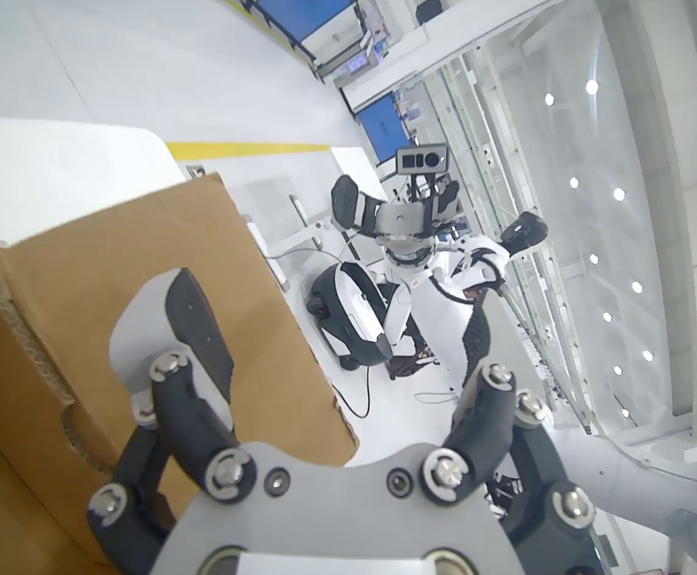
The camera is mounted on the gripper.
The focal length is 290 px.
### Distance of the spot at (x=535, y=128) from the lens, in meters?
around 6.203 m

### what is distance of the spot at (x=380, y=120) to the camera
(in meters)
around 6.223 m

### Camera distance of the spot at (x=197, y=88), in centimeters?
around 162.5 cm

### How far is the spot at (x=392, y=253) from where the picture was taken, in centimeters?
around 40.8 cm

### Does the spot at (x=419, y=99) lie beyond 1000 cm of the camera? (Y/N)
N

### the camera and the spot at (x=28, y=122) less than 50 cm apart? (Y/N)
Y

